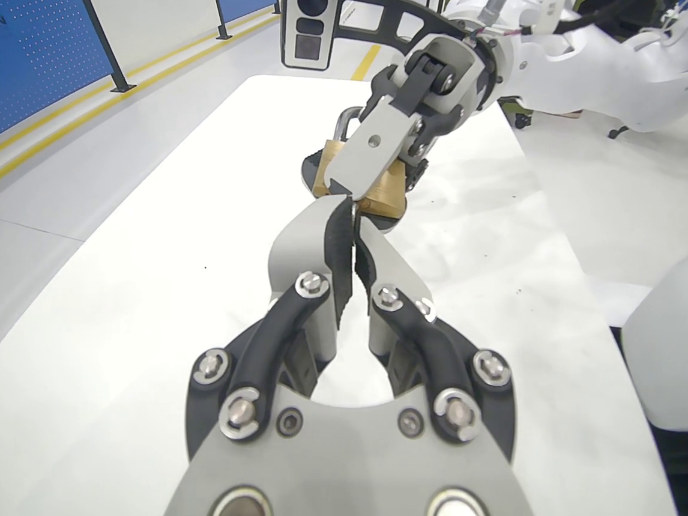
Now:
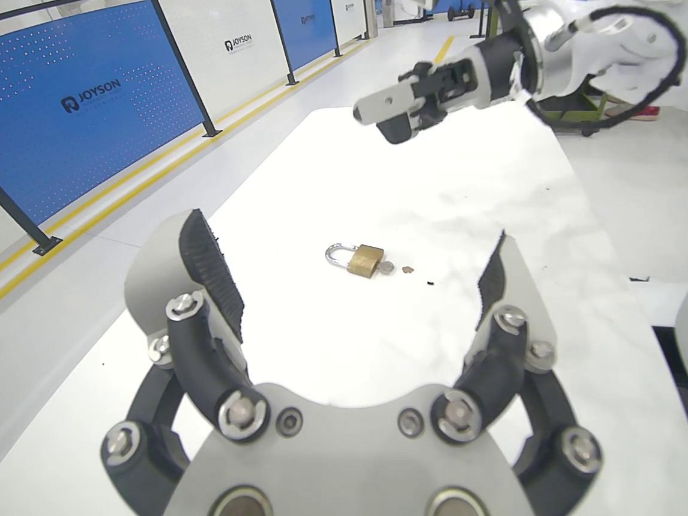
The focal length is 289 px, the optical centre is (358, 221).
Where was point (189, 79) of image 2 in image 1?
[95, 20]
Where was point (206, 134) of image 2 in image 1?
[115, 88]
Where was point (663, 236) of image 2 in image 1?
[580, 227]
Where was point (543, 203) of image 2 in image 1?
[513, 212]
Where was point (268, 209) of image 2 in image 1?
[191, 204]
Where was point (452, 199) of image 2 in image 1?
[420, 201]
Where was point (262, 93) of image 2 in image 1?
[186, 45]
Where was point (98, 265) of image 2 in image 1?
out of view
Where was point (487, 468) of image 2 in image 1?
on the gripper
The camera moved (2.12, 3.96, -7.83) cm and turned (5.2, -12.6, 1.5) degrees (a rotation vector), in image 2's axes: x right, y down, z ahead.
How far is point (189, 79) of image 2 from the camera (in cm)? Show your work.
Same point in image 1: (95, 20)
Lens distortion: too large to triangulate
Depth by eye: about 227.7 cm
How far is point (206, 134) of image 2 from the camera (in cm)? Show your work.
Same point in image 1: (115, 88)
Lens distortion: too large to triangulate
Depth by eye: about 256.5 cm
